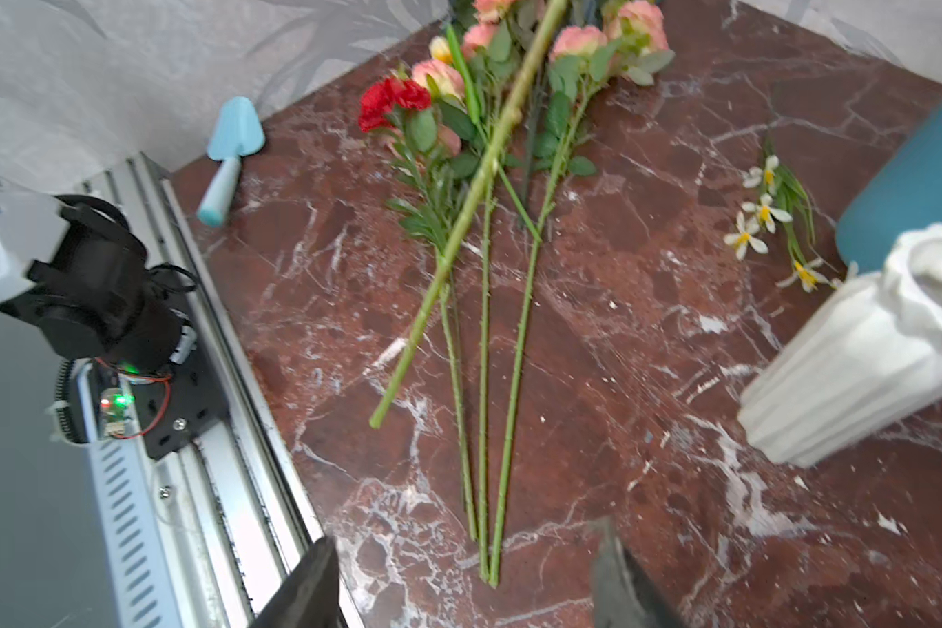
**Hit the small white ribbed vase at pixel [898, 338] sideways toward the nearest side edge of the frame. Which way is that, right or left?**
right

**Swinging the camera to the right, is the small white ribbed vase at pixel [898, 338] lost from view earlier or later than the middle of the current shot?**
later

